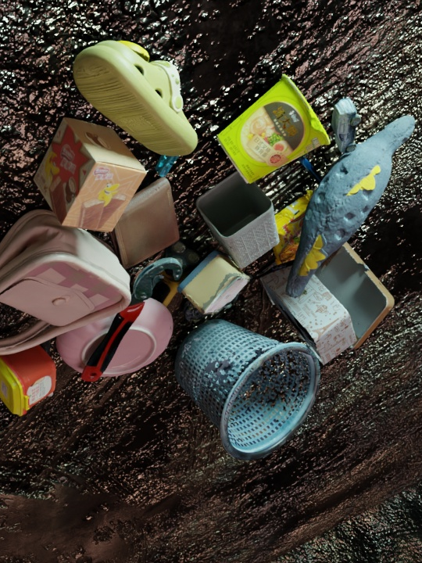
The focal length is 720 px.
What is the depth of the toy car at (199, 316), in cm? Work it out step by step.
Opposite edges: (184, 308), (233, 305)
Physical span across the line of sight ≈ 8.6 cm
Apparent span = √((233 - 184)² + (308 - 305)²) = 49 px
Depth = focal length × physical span / apparent span = 720 × 8.6 / 49 = 126.4 cm
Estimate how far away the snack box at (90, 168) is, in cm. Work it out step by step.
Opposite edges: (111, 129), (63, 225)
Physical span across the line of sight ≈ 12.9 cm
Apparent span = √((111 - 63)² + (225 - 129)²) = 107 px
Depth = focal length × physical span / apparent span = 720 × 12.9 / 107 = 86.8 cm
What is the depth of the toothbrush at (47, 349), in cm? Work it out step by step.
Opposite edges: (47, 340), (53, 391)
Physical span across the line of sight ≈ 8.2 cm
Apparent span = √((53 - 47)² + (391 - 340)²) = 51 px
Depth = focal length × physical span / apparent span = 720 × 8.2 / 51 = 115.8 cm
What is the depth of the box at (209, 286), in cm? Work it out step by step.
Opposite edges: (232, 264), (193, 306)
Physical span across the line of sight ≈ 9.1 cm
Apparent span = √((232 - 193)² + (306 - 264)²) = 57 px
Depth = focal length × physical span / apparent span = 720 × 9.1 / 57 = 114.9 cm
